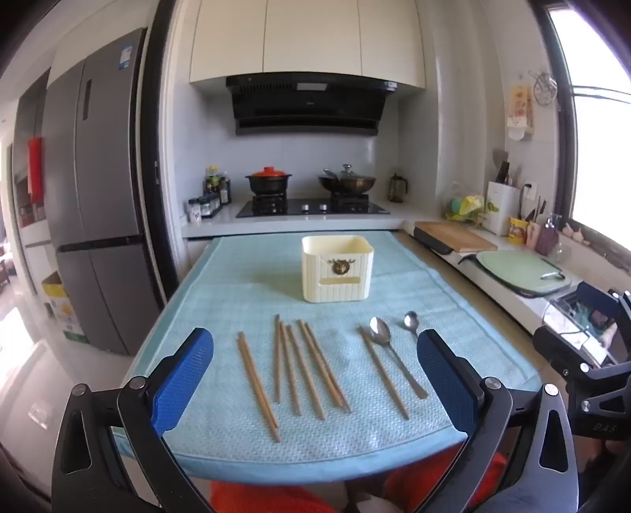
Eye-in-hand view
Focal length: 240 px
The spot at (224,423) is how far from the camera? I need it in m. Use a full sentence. The estimated depth of the spot at (224,423) from the camera is 0.278 m.
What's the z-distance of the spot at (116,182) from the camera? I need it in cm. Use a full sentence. The spot at (116,182) appears at a camera distance of 79.3 cm.
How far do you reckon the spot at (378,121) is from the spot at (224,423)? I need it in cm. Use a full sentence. distance from the spot at (378,121) to the spot at (224,423) is roughly 160.2 cm
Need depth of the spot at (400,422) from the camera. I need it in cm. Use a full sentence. In this image, the depth of the spot at (400,422) is roughly 28.1 cm.
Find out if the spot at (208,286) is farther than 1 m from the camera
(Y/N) N
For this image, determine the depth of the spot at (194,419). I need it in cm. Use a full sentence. The range from the camera to the spot at (194,419) is 27.5 cm.
